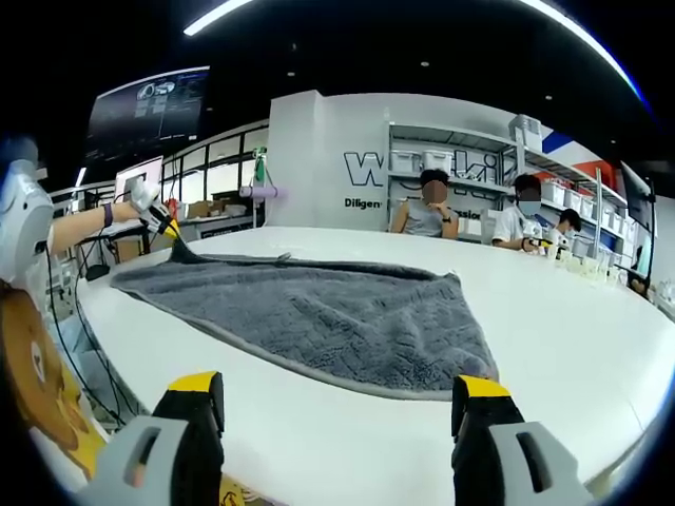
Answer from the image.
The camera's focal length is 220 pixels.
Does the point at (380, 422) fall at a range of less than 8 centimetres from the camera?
Nope
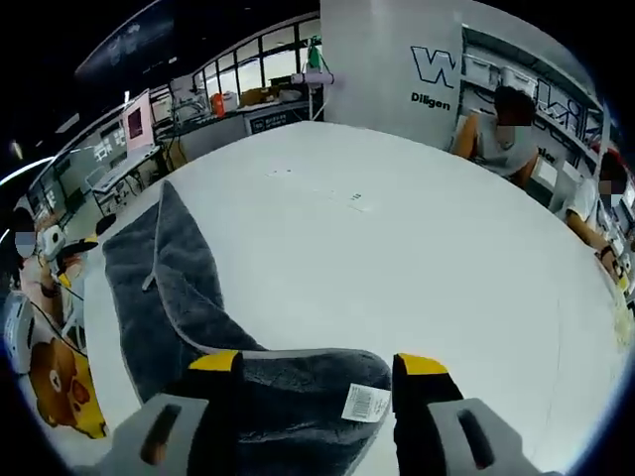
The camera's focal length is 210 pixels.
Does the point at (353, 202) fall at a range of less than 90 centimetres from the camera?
Yep
